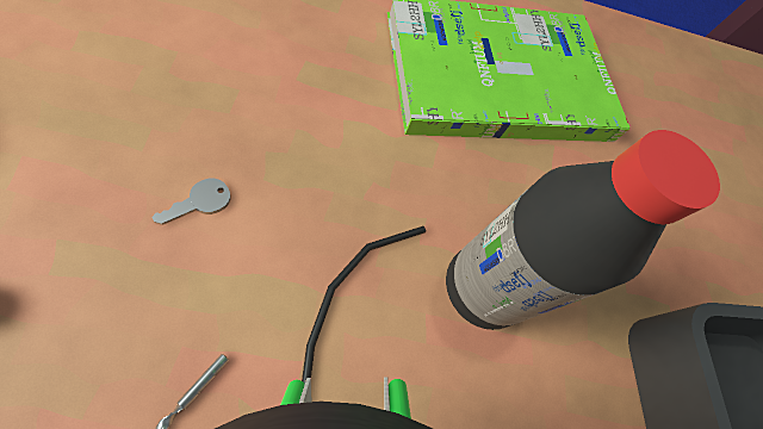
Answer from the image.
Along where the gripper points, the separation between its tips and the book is 198 mm.
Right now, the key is 161 mm from the gripper tips.
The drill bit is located 104 mm from the end effector's fingertips.
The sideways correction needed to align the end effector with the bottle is 88 mm to the right.
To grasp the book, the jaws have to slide right.
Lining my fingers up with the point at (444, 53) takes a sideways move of 64 mm to the right.
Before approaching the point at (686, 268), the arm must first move 239 mm to the right and 8 mm up.
